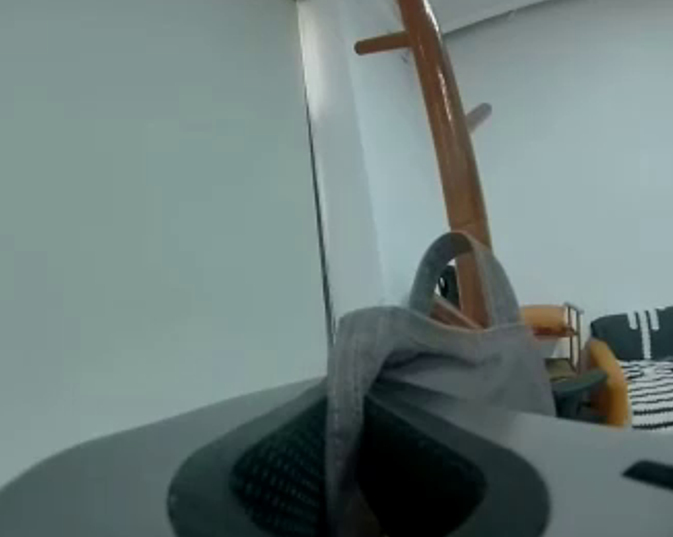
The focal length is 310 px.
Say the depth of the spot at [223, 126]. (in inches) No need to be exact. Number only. 36
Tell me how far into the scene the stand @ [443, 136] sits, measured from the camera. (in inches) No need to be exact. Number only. 9
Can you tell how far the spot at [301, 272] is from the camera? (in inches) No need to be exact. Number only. 48
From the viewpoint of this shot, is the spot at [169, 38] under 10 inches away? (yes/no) no
